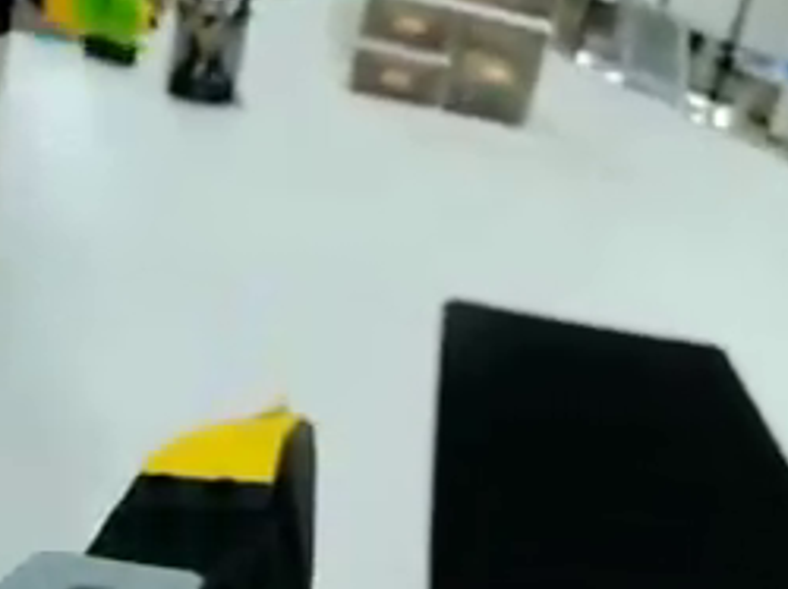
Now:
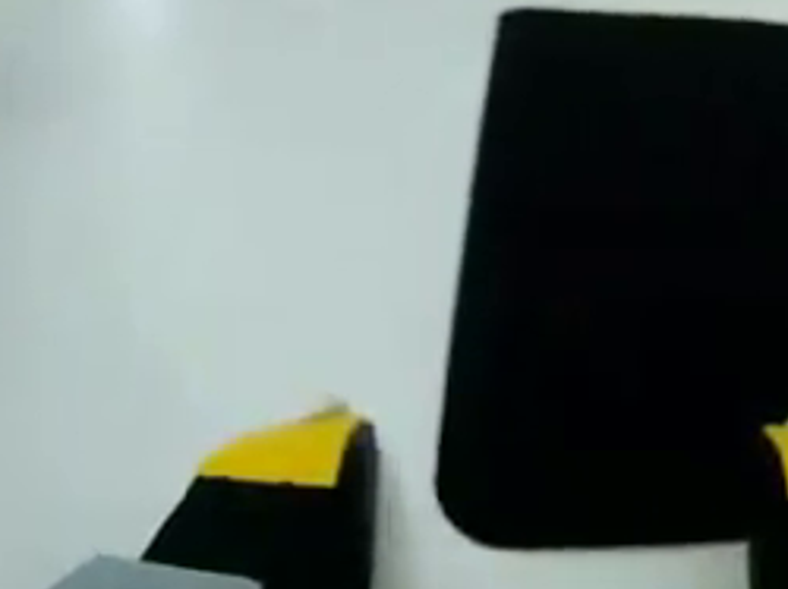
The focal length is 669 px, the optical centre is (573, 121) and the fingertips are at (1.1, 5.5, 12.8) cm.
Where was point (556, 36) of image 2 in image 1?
[489, 329]
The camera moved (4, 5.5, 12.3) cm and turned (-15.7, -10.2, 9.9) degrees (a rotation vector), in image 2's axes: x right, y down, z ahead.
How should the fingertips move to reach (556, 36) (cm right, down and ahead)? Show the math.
Same point in image 1: (489, 329)
Lens distortion: too large to triangulate
Estimated depth ≈ 29.2 cm
Right of the camera = (x − centre x) × depth ÷ focal length = (556 − 573) × 29.2 ÷ 669 = -0.7 cm
Down from the camera = (y − centre y) × depth ÷ focal length = (36 − 121) × 29.2 ÷ 669 = -3.7 cm
From the fingertips = (right, down, depth) − fingertips = (-0.7, -3.7, 29.2) − (1.1, 5.5, 12.8) = (-1.8, -9.2, 16.4) cm
Would closing now pinch that exact spot? no
